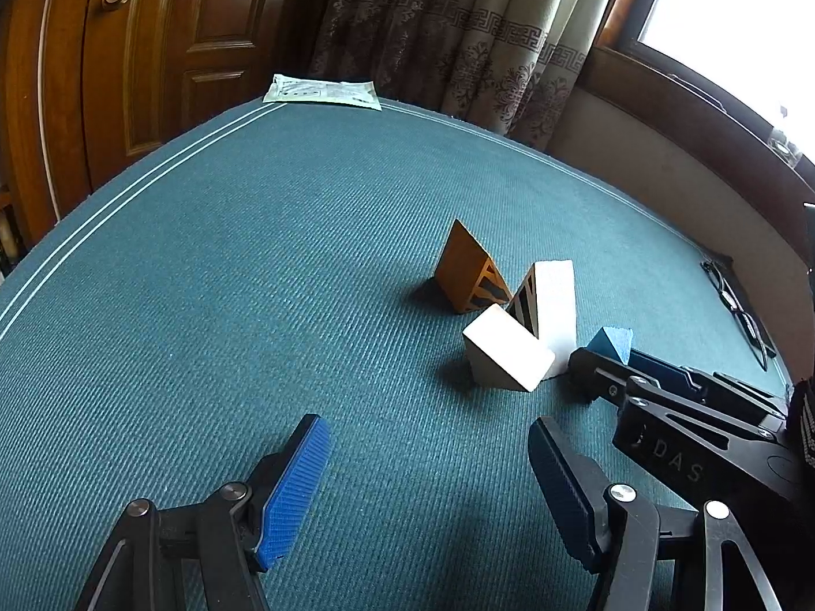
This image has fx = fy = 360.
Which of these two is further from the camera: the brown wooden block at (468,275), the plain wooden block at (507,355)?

brown wooden block

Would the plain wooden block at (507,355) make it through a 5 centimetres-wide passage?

Yes.

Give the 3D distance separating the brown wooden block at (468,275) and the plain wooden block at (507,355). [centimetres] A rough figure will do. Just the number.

5

